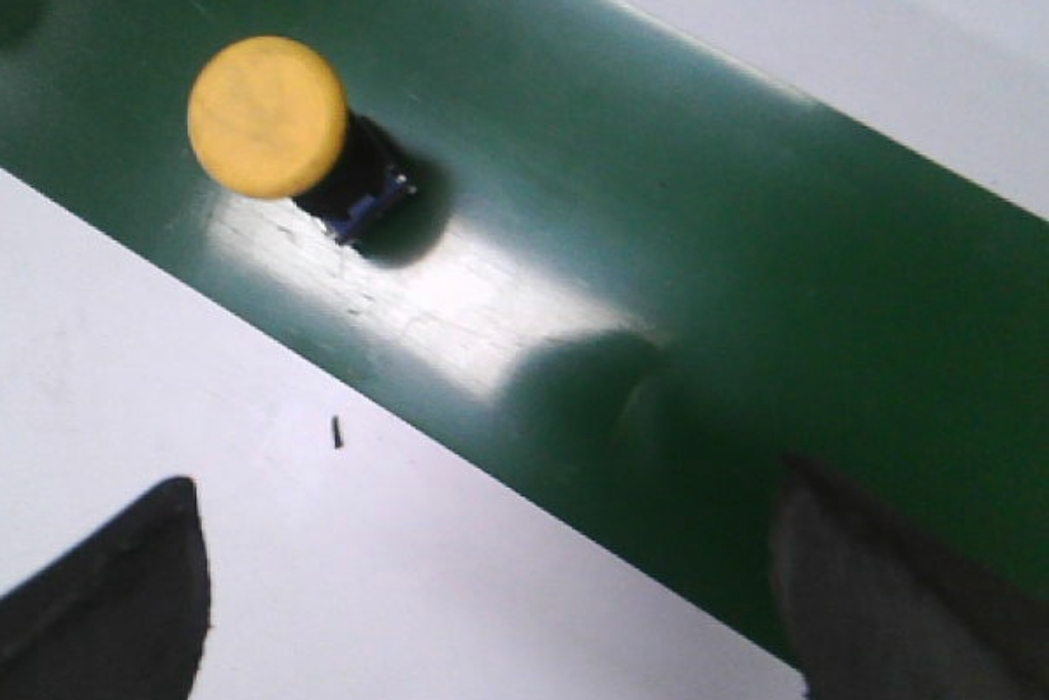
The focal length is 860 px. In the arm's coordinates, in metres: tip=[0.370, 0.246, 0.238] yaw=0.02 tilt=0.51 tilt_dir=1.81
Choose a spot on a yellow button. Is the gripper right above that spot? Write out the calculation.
Yellow button: pixel (267, 107)
Where the gripper would land: (562, 469)
Gap right in the image ≈ -0.051 m
Gap up in the image ≈ 0.080 m
Image right, in the arm's axes = (cos(yaw), sin(yaw)) = (cos(0.02), sin(0.02)) = (1.000, 0.020)
Image up, in the arm's axes = (-sin(yaw), cos(yaw)) = (-0.020, 1.000)
Move = gap right * image right + gap up * image up = -0.051 * (1.000, 0.020) + 0.080 * (-0.020, 1.000) = (-0.053, 0.079) m
New position = tip + move = (0.370, 0.246) + (-0.053, 0.079) = (0.317, 0.325) m
Distance to move = sqrt((-0.053)^2 + 0.079^2) = 0.095 m
Lined up (within 0.02 m)? 0.095 >= 0.02, so no
